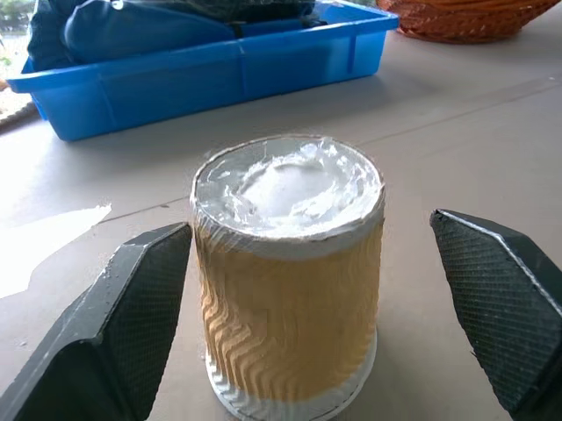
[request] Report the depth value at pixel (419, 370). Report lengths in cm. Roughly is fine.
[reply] Pixel (419, 370) sits about 13 cm away.
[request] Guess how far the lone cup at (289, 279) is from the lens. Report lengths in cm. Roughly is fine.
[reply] Somewhere near 9 cm.
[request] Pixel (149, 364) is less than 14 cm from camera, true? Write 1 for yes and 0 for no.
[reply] 1
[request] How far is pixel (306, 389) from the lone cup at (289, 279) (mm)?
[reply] They're about 45 mm apart.
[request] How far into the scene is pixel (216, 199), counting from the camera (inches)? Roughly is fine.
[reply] Roughly 4 in.
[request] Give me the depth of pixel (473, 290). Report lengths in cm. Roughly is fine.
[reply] About 8 cm.
